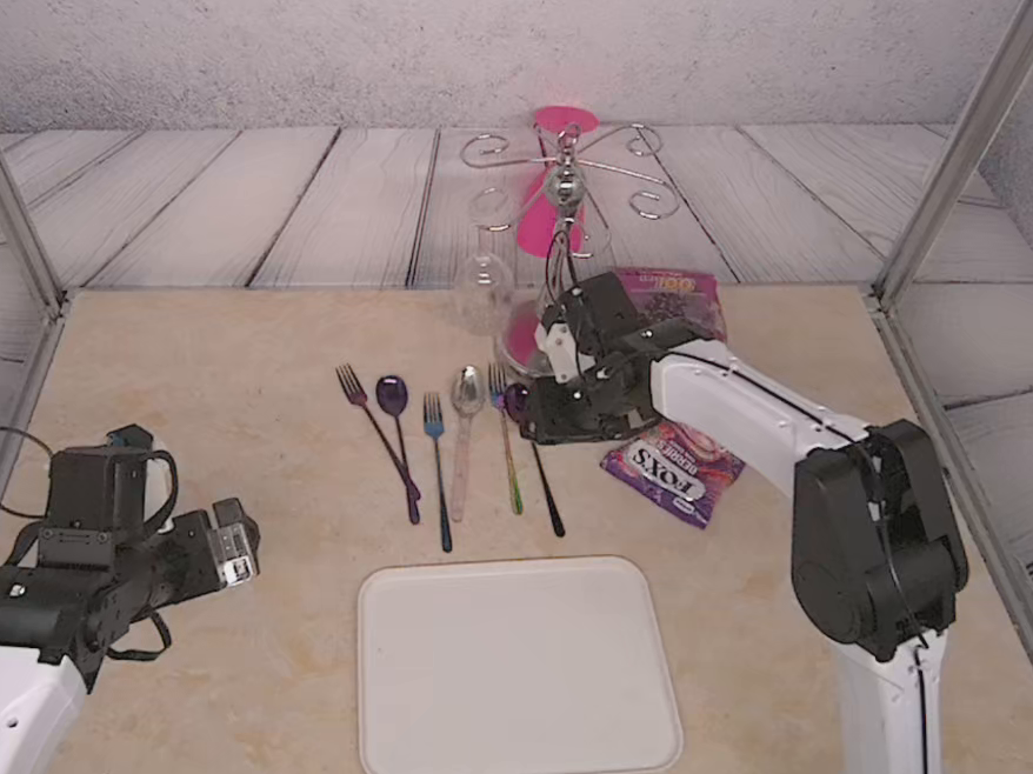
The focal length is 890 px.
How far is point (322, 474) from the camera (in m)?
1.05
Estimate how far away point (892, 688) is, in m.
0.58
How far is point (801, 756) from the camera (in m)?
0.84
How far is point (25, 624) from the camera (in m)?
0.52
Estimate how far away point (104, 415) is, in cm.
111.5
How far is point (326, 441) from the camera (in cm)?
107.5
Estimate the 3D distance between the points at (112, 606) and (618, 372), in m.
0.43
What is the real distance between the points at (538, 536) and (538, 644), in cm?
13.0
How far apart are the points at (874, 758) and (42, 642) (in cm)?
55.3
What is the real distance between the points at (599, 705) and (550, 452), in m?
0.30
